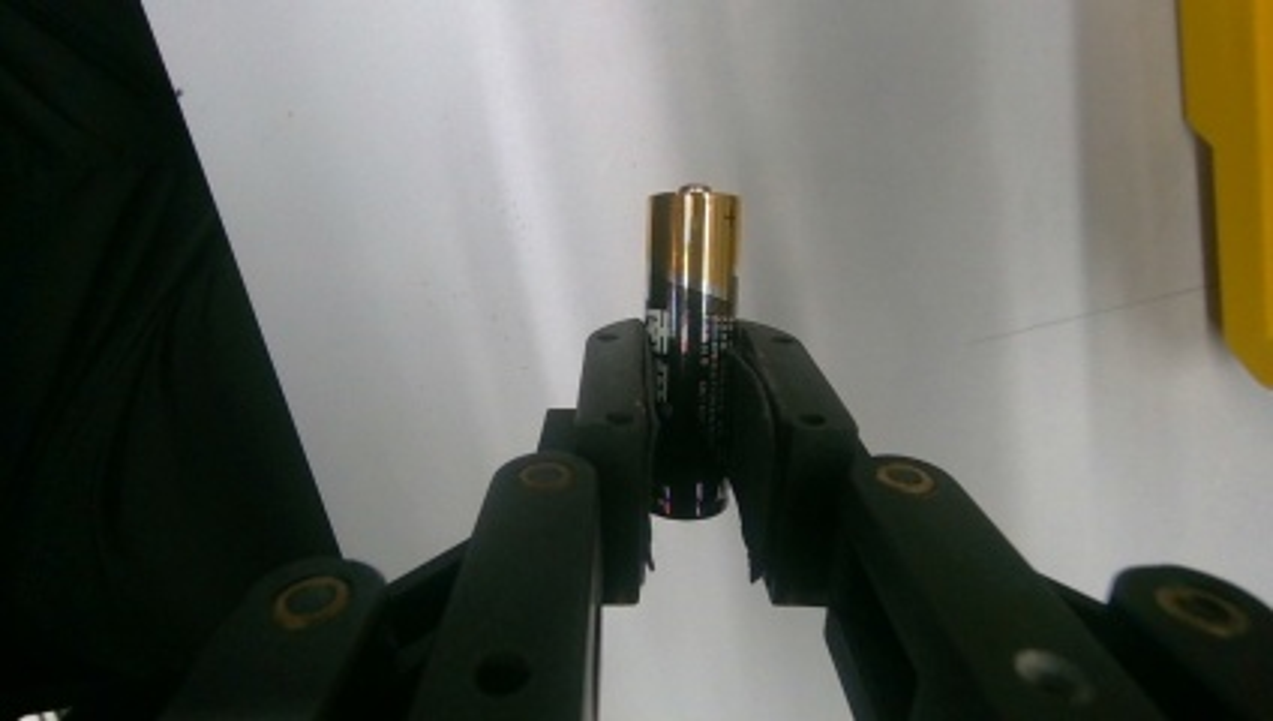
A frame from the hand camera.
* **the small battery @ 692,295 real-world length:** 2 inches
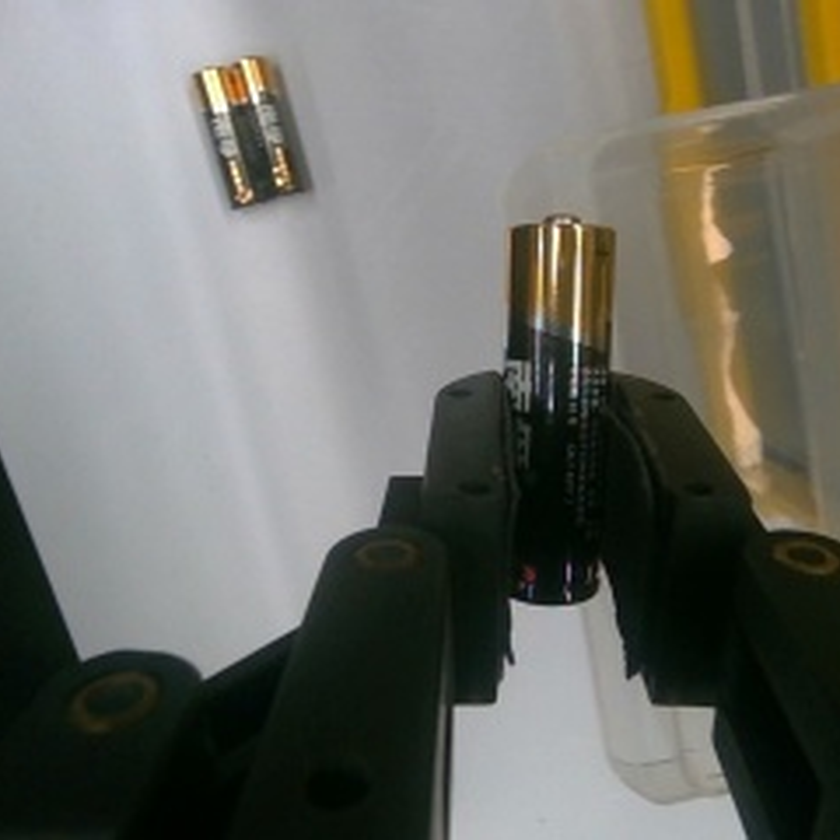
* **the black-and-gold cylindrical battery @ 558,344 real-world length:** 2 inches
